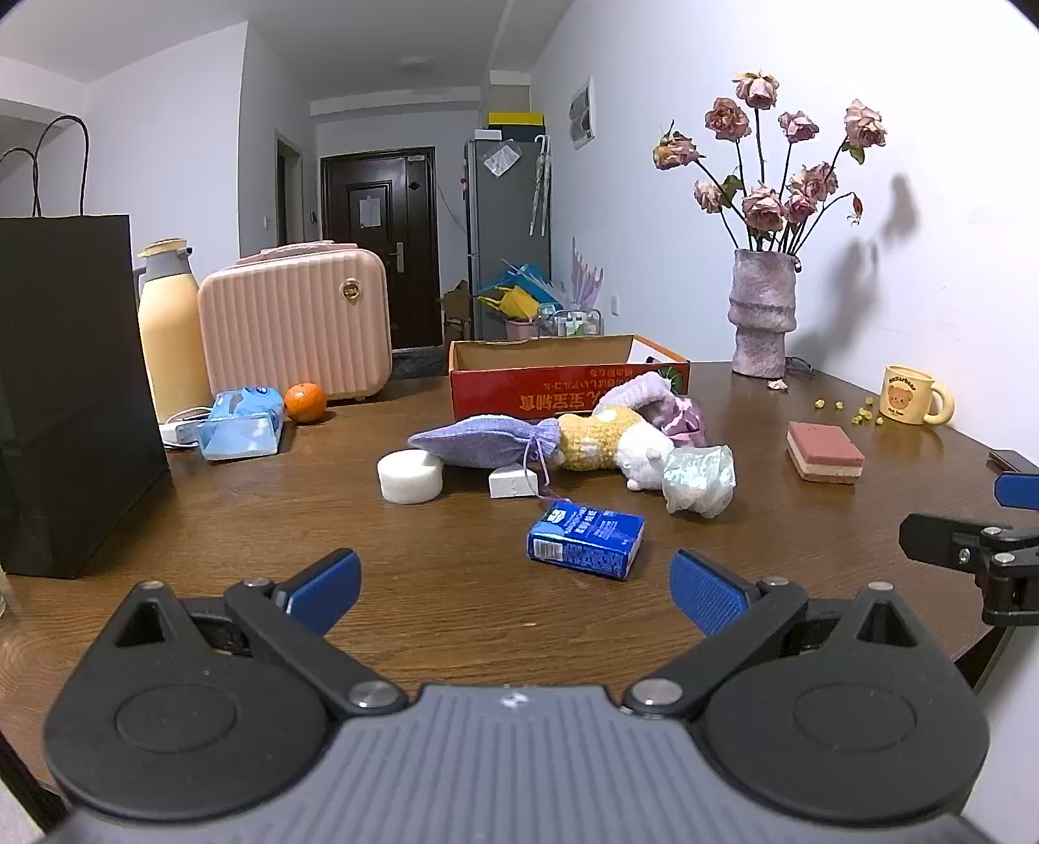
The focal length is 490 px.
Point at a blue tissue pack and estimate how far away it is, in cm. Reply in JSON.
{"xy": [586, 539], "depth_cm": 32.5}
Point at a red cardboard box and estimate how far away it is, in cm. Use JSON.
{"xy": [569, 384], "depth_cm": 62.2}
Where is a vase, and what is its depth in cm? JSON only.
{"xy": [763, 312], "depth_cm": 77.7}
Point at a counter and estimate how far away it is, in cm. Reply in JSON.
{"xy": [455, 585], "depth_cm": 32.4}
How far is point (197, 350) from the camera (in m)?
0.664
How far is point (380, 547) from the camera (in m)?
0.368
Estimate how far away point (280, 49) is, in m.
2.349
